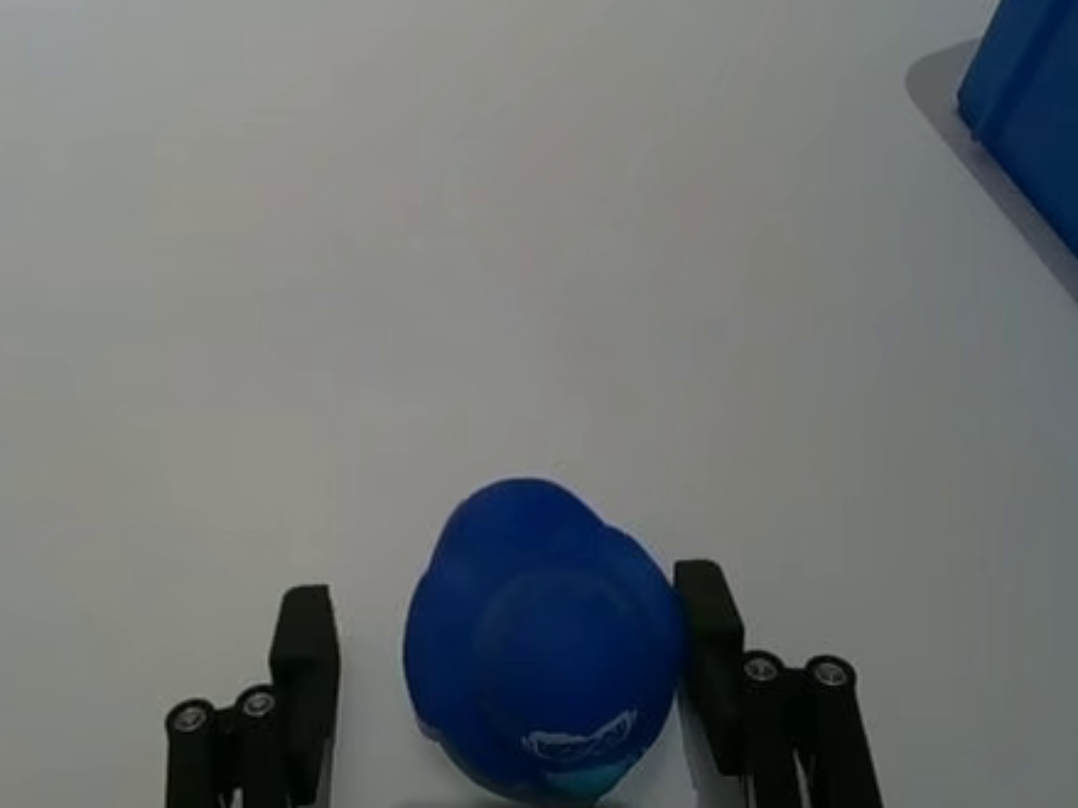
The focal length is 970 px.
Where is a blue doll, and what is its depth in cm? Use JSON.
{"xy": [543, 671], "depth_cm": 13.9}
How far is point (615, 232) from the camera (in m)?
0.24
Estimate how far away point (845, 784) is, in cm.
14.4
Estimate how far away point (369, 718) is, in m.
0.17
